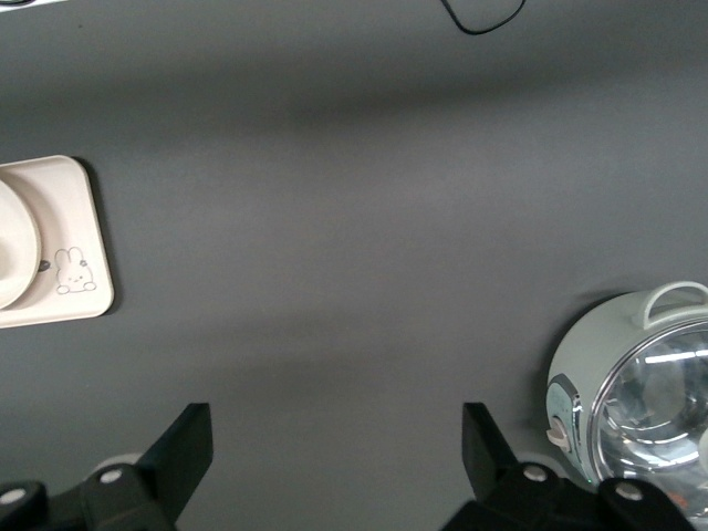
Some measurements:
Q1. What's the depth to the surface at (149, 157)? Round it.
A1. Estimated at 22 inches.

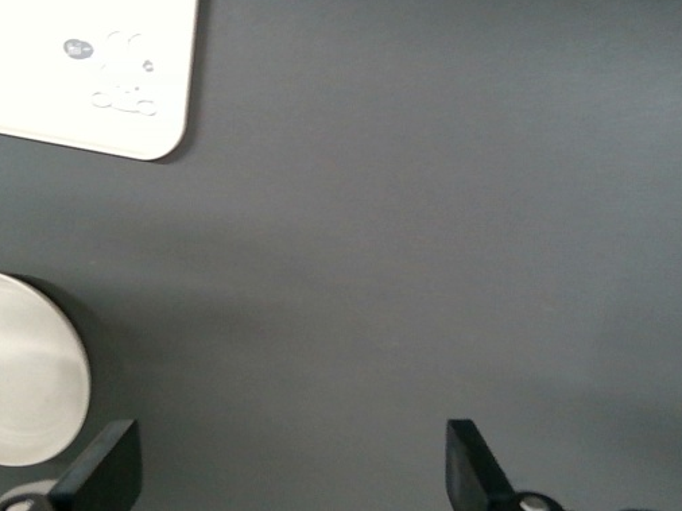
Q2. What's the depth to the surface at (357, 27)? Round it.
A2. Estimated at 16 inches.

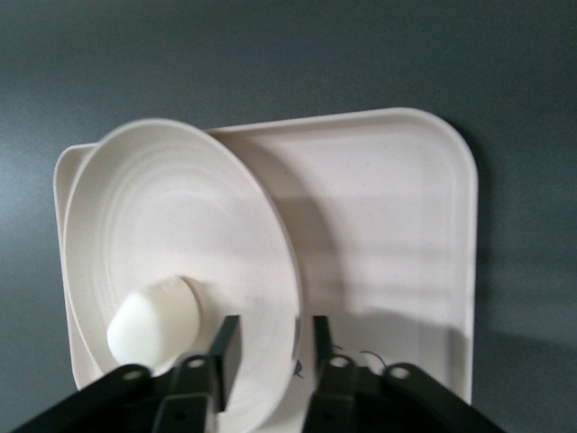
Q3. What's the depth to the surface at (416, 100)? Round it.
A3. Estimated at 6 inches.

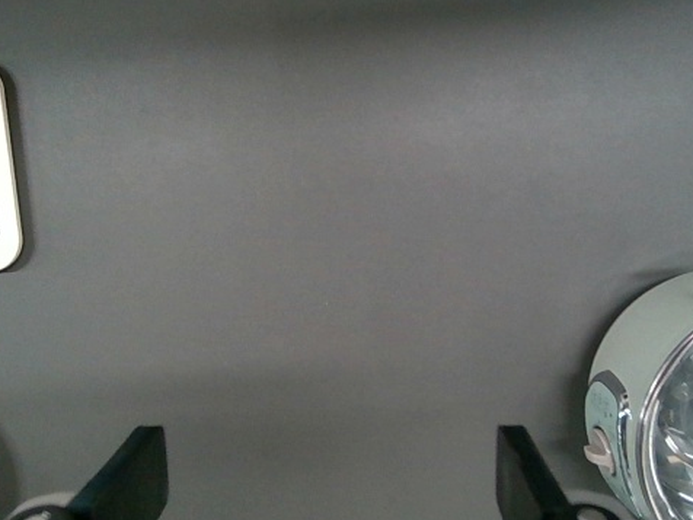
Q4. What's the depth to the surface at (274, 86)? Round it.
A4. Estimated at 22 inches.

